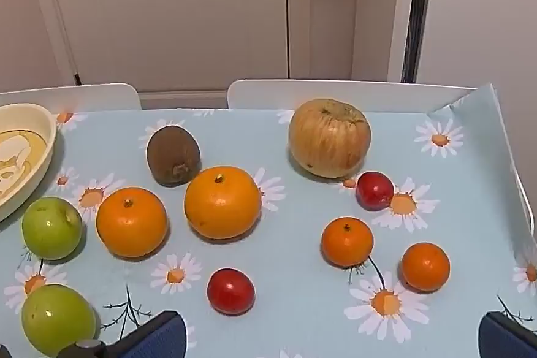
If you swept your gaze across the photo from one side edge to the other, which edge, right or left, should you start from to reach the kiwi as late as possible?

right

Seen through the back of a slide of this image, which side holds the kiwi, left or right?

right

